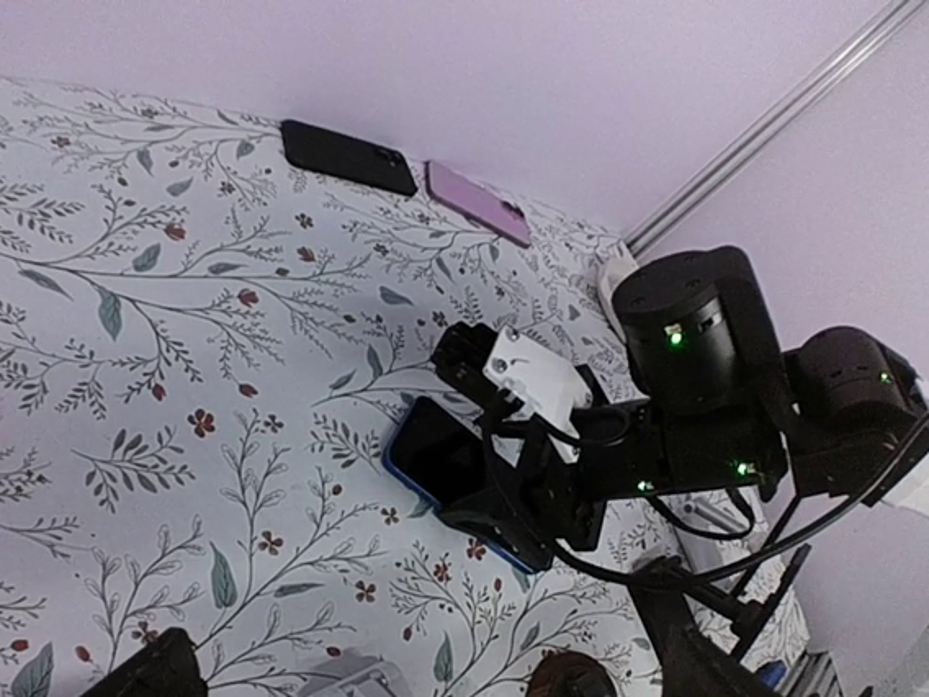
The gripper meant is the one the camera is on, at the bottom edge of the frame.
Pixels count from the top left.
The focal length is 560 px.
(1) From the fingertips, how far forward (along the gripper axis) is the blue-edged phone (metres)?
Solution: Roughly 0.260 metres
